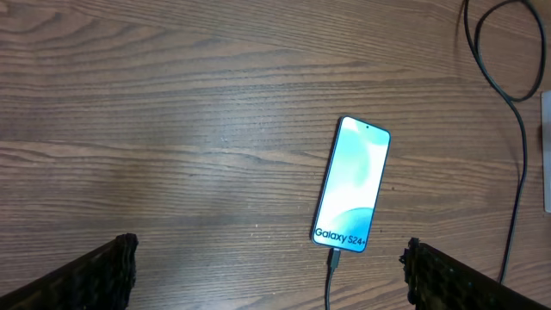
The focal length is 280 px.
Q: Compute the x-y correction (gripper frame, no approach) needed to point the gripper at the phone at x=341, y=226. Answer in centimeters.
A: Move 7.8 cm right and 15.0 cm down.
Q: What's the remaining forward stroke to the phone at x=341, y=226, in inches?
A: The phone at x=341, y=226 is 7.5 in ahead.
